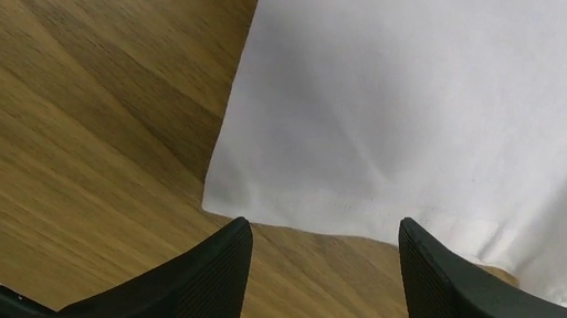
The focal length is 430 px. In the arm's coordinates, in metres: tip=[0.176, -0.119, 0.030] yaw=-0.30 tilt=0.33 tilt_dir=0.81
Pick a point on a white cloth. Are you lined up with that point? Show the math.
White cloth: at (468, 70)
Where the gripper would land: (315, 193)
Offset right in the picture ≈ 0.054 m
Offset up in the picture ≈ 0.047 m
Picture right, in the arm's axes = (cos(yaw), sin(yaw)) = (cos(-0.30), sin(-0.30)) = (0.955, -0.296)
Picture up, in the arm's axes = (-sin(yaw), cos(yaw)) = (0.296, 0.955)
Move = offset right × picture right + offset up × picture up = 0.054 × (0.955, -0.296) + 0.047 × (0.296, 0.955) = (0.065, 0.029) m
Target = tip + move = (0.176, -0.119) + (0.065, 0.029) = (0.241, -0.090) m
Distance to move = √(0.065² + 0.029²) = 0.071 m
Lined up (within 0.02 m)? 0.071 ≥ 0.02, so no
